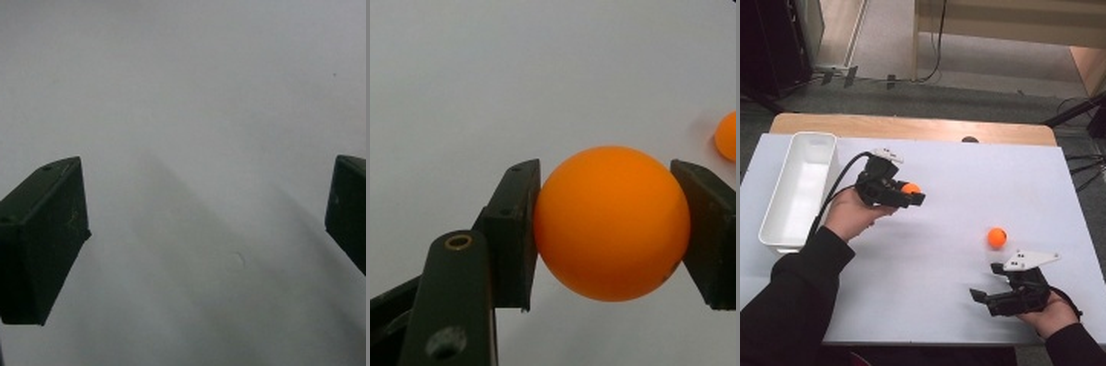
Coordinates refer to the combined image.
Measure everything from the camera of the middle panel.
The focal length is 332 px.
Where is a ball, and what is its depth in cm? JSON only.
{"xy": [613, 223], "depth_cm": 7.8}
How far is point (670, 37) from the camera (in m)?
0.322
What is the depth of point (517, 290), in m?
0.080
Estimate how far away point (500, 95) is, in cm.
23.5
